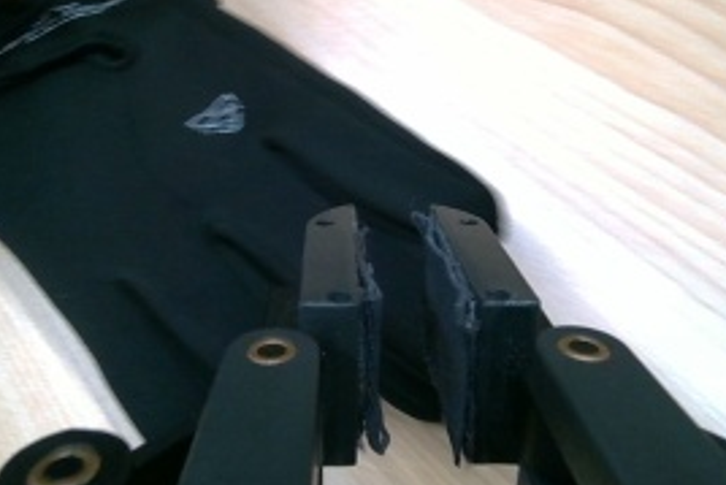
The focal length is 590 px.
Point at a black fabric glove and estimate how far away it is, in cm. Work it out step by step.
Location: (144, 144)
Edges: (60, 308), (344, 90)
Span in pixels = √((344 − 60)² + (308 − 90)²) = 358 px
Physical span ≈ 10.5 cm
Depth = focal length × physical span ÷ span in pixels = 590 × 10.5 ÷ 358 = 17.3 cm
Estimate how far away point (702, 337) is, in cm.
14.2
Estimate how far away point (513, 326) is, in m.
0.075
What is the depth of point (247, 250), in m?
0.154
